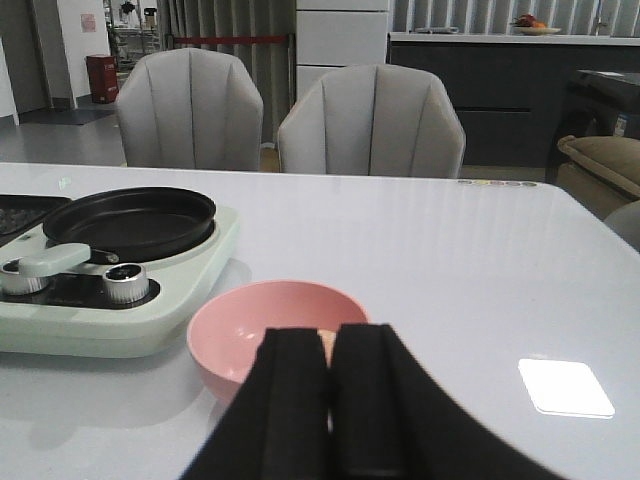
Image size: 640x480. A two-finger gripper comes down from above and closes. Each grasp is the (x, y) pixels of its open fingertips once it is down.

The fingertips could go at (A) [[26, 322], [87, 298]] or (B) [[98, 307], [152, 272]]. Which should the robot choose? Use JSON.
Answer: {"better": "B", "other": "misses"}

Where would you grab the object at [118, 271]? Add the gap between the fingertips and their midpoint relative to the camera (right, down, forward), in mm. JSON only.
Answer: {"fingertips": [[88, 295], [163, 283]], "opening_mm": 55, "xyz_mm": [-151, 48, 392]}

